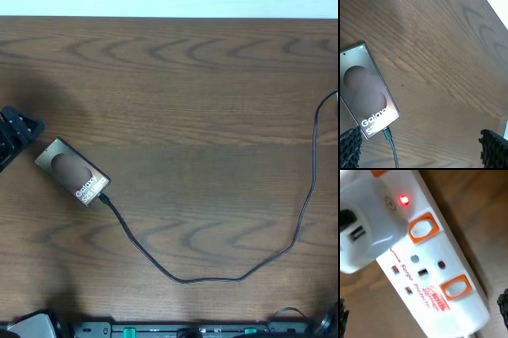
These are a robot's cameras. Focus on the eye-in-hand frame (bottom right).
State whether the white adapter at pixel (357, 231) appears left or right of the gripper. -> Left
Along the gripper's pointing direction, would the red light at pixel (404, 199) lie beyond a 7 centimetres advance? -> No
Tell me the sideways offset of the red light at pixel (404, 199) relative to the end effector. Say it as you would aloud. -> Left by one centimetre
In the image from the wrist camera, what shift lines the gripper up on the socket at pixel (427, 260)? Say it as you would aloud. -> Right by one centimetre, up by one centimetre
